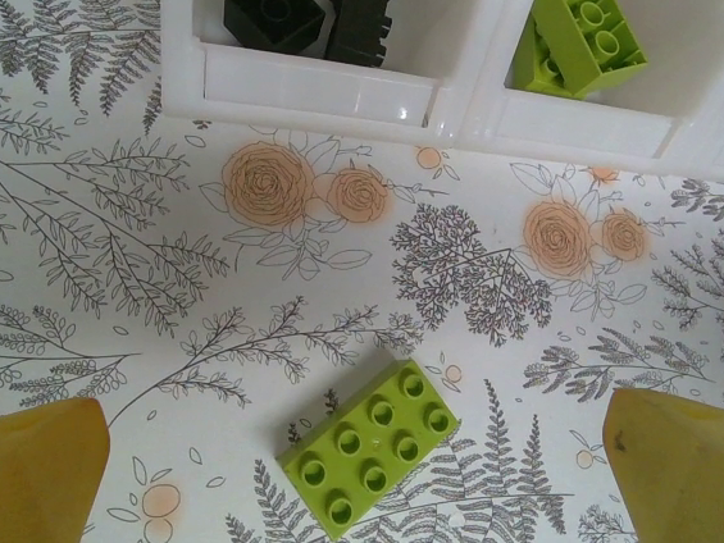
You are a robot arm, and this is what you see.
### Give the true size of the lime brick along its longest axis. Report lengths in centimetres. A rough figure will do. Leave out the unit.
6

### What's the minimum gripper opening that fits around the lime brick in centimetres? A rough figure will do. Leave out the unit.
3

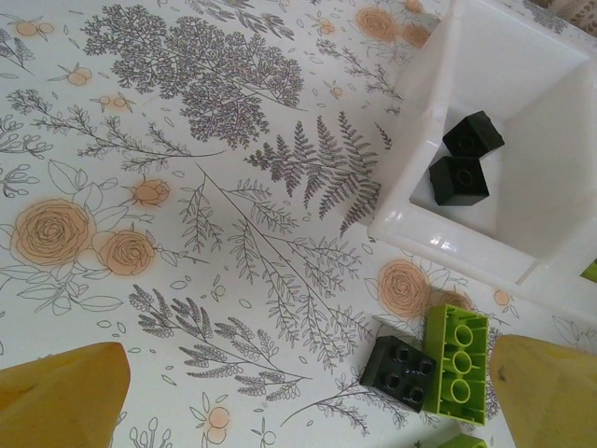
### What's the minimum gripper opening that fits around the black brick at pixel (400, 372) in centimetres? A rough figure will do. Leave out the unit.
4

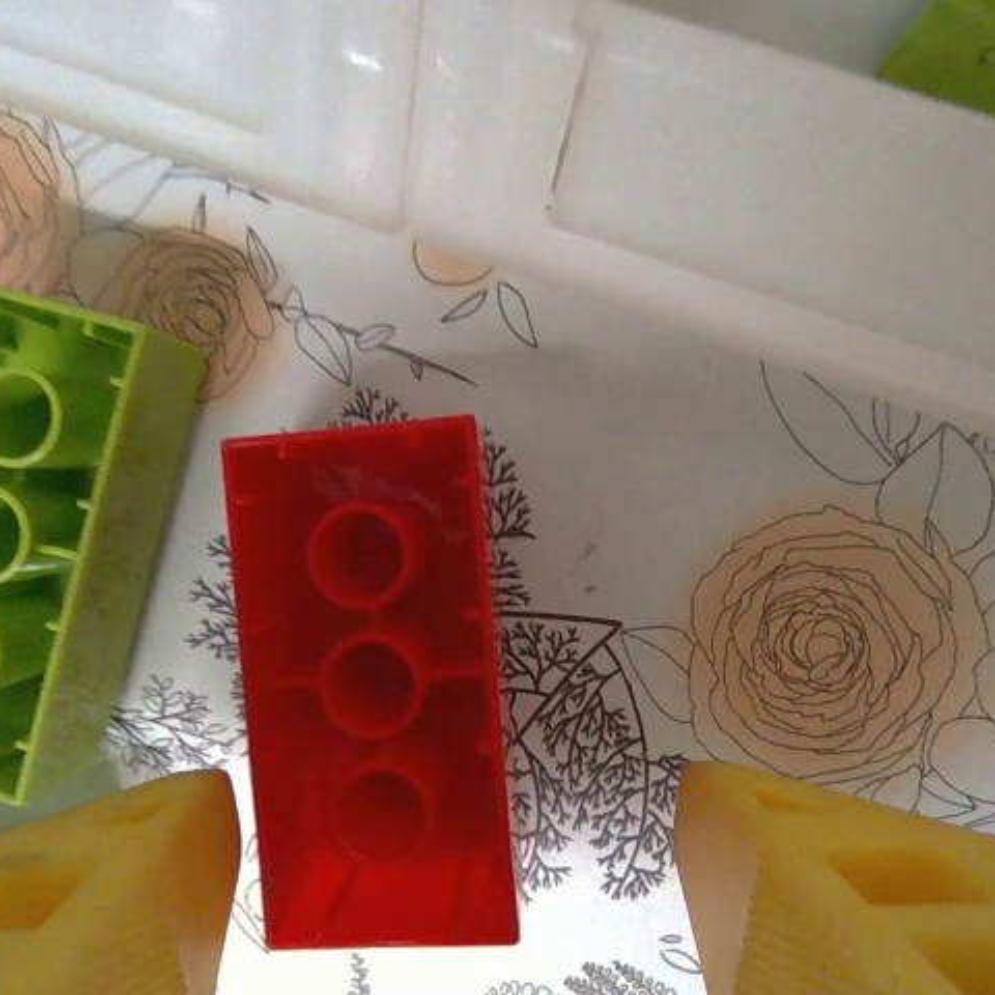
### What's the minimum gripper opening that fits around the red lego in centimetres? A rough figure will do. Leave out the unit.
3

